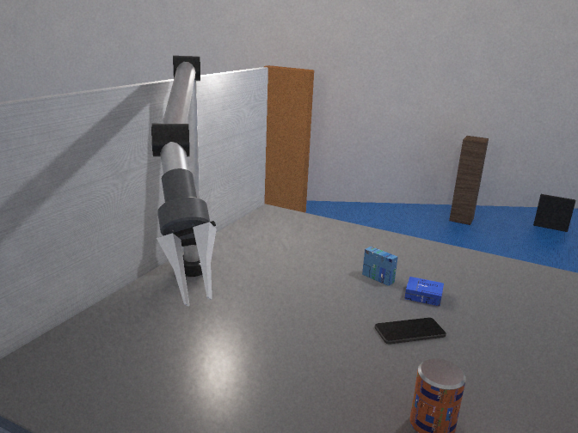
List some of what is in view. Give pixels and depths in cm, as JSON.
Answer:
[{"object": "box", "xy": [424, 291], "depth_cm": 121.6}, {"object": "can", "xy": [437, 397], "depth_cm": 79.0}, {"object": "phone", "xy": [409, 330], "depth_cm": 109.9}]

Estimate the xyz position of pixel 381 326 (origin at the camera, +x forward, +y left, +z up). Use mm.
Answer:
(1110, -199, -237)

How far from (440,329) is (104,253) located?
2.502ft

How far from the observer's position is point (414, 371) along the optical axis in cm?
98.4

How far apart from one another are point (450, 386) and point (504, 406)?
0.195 metres

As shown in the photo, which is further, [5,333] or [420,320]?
[420,320]

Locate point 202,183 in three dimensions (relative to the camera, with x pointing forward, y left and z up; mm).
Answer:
(1458, 244, 93)

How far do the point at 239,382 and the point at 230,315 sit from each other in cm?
22.3

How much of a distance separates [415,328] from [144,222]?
68.5 centimetres

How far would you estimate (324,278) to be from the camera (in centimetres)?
131.6

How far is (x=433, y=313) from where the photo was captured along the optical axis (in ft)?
3.881

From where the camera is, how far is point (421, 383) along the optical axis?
0.805 meters

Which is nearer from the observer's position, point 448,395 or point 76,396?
point 448,395

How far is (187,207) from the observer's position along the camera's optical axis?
0.789 m

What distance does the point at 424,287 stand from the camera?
123.6cm

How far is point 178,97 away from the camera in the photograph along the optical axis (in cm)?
98.8

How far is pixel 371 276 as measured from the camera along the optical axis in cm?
132.4

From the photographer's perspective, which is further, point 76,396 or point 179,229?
point 76,396
